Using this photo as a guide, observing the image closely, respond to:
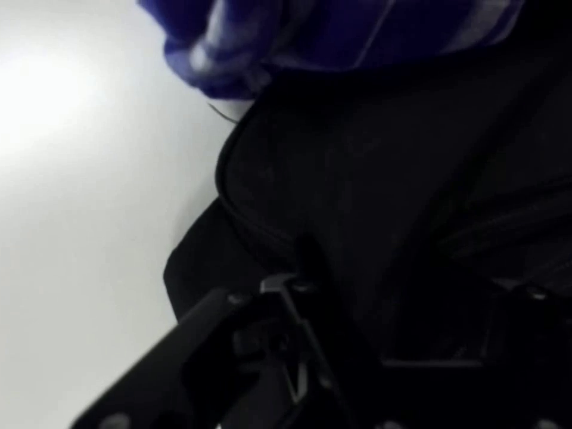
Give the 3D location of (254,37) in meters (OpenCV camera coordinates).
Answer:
(-0.008, -0.043, 0.108)

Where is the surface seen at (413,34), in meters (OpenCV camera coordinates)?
(0.036, -0.051, 0.125)

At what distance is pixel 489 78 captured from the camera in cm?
14.7

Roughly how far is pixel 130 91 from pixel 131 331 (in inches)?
4.09

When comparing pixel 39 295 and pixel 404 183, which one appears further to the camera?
pixel 39 295

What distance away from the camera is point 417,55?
0.134 m

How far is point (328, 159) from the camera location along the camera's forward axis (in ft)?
0.497

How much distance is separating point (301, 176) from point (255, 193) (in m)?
0.018

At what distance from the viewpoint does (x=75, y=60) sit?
0.536 ft

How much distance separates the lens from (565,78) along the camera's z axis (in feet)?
0.481

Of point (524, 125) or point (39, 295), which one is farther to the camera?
point (39, 295)

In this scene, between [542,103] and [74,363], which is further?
[74,363]

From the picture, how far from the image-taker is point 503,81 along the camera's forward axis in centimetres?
14.7

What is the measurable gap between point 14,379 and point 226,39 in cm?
18.1

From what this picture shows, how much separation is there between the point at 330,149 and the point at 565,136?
0.252ft

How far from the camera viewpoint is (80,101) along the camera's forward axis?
16.7 centimetres

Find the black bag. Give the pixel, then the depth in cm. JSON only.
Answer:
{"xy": [348, 167], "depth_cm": 14.9}

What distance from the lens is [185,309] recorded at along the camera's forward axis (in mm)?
113
